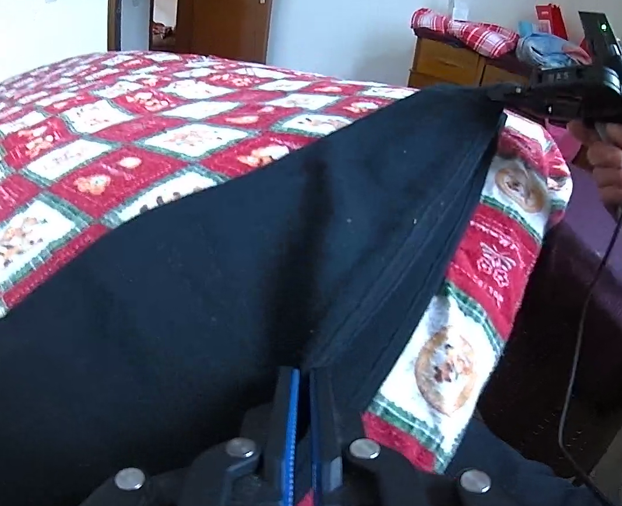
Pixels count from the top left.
Find out if the black pants at column 174, row 297 is farther than 70 mm from the camera
Yes or no? Yes.
Okay, pixel column 590, row 182 versus the bed at column 39, row 163: which one's closer to the camera? bed at column 39, row 163
ok so pixel column 191, row 189 and the wooden dresser at column 453, row 64, which one is further away from the camera in this shot wooden dresser at column 453, row 64
How far is pixel column 245, row 363 from me, looking through this camera? Use mm. Number only. 140
How far does the camera sit from pixel column 53, row 215? Use mm. Number only. 220
At what distance from the camera does pixel column 118, row 153 appear? Use mm. Number only. 299
